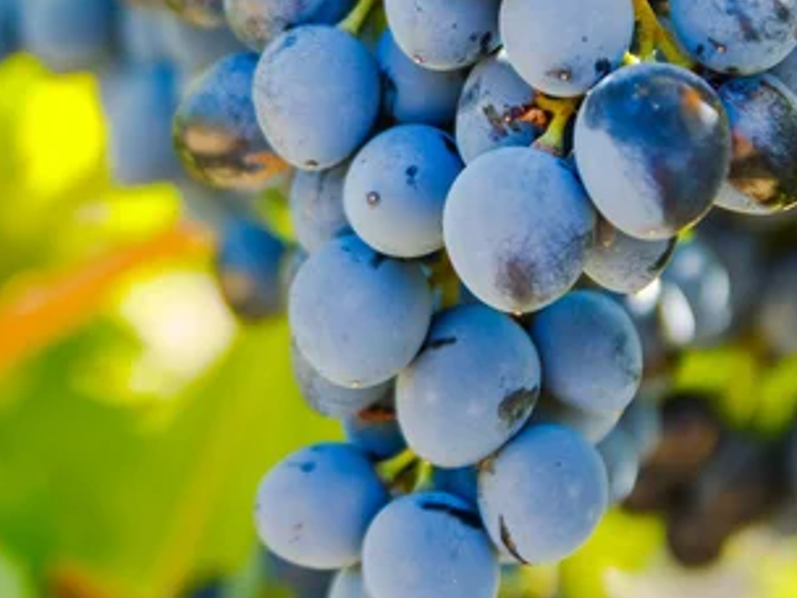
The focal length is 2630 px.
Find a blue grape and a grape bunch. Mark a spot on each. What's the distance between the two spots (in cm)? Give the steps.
Blue grape: at (517, 229), depth ≈ 29.0 cm
Grape bunch: at (488, 119), depth ≈ 30.5 cm
Gap in the image plane ≈ 1.2 cm
Depth gap = 30.5 − 29.0 = 1.5 cm
Distance = √(gap in the image plane² + depth gap²) = √(1.2² + 1.5²) = 1.9 cm
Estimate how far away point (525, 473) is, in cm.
31.3
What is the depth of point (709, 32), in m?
0.30
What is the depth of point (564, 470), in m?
0.31
